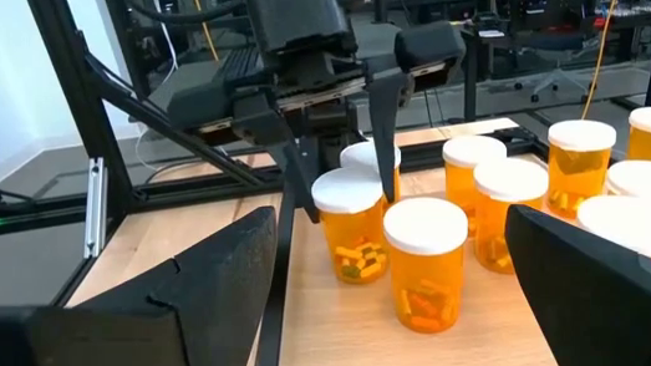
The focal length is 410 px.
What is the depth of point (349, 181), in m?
0.278
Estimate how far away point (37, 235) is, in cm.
66.6
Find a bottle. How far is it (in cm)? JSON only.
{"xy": [350, 227], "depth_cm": 25.6}
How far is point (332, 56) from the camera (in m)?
0.255
